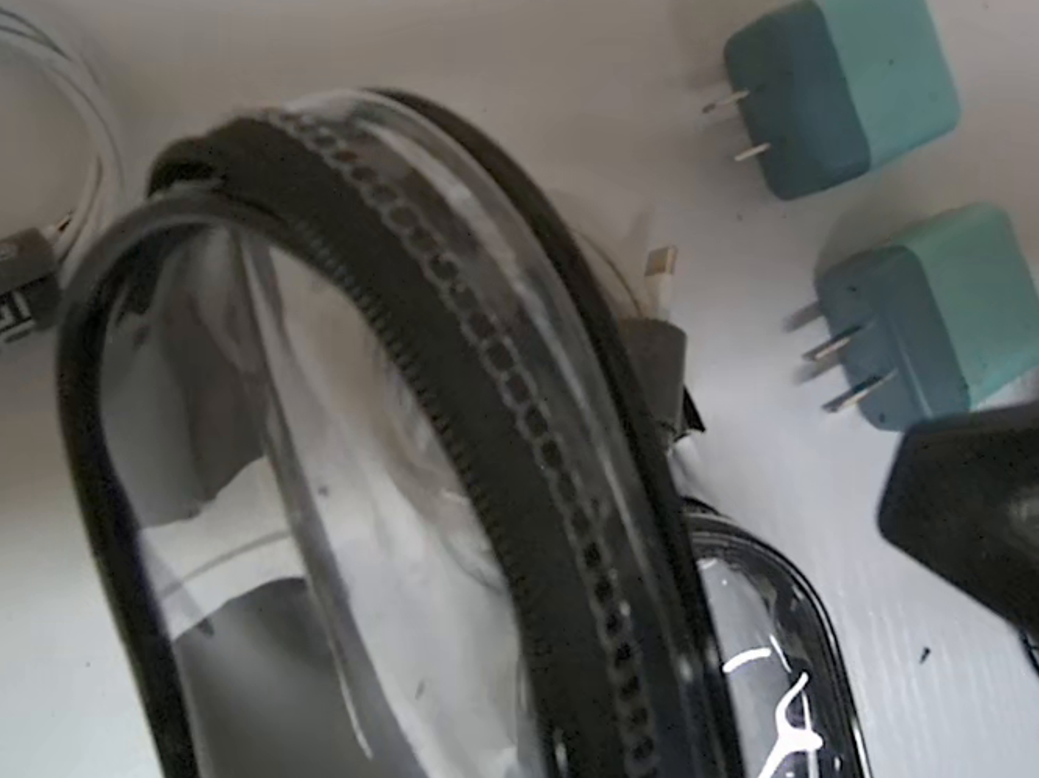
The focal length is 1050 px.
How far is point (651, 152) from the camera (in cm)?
25.0
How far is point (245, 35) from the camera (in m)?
0.221
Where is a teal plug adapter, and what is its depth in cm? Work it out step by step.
Location: (929, 303)
Opposite edges: (823, 362), (1033, 282)
Size in the image = sqrt((1033 - 823)**2 + (362 - 282)**2) = 225 px
True size ~ 5.3 cm
Distance from the camera = focal length * true size / size in the image = 1050 * 5.3 / 225 = 24.7 cm
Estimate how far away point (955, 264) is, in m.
0.245
